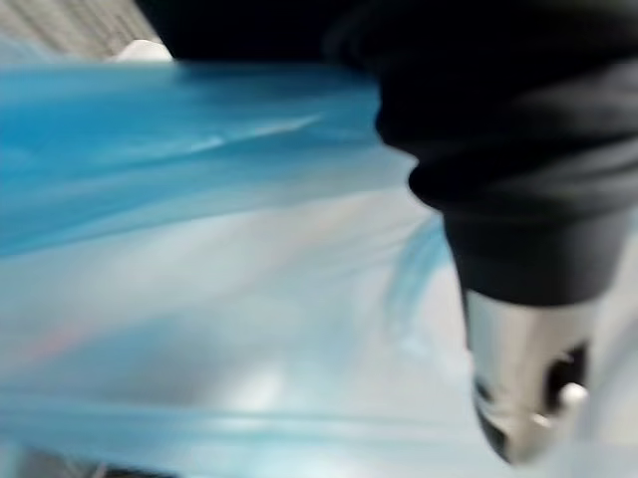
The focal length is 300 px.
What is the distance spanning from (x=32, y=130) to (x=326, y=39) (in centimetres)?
14.1

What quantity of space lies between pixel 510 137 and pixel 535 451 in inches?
3.88

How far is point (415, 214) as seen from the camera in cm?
17.8

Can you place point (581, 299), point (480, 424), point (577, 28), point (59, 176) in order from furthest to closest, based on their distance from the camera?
1. point (59, 176)
2. point (480, 424)
3. point (581, 299)
4. point (577, 28)

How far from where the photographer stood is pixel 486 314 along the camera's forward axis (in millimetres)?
70

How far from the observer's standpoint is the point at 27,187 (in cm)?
13.8

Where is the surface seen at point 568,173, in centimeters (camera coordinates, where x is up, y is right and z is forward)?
(1.1, 3.6, 4.5)

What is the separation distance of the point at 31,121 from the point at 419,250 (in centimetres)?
19.4

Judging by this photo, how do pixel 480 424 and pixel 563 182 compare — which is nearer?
pixel 563 182

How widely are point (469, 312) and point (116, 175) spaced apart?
0.554 feet

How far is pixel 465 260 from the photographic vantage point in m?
0.07

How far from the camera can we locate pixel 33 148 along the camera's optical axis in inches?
5.21

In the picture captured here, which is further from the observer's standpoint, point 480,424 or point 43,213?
point 43,213

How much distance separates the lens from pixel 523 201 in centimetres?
4.9

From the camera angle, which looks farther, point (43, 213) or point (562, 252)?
point (43, 213)

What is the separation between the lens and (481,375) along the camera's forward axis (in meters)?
0.08

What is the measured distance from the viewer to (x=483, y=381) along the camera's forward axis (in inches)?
3.24

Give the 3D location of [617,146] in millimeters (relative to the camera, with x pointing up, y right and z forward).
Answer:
(15, 44, 45)

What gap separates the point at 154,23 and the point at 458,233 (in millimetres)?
119

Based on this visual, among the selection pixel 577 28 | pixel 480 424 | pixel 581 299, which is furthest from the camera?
pixel 480 424

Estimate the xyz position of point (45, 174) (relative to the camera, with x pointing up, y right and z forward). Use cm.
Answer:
(3.4, -13.2, 13.9)

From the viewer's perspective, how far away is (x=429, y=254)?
0.18 m
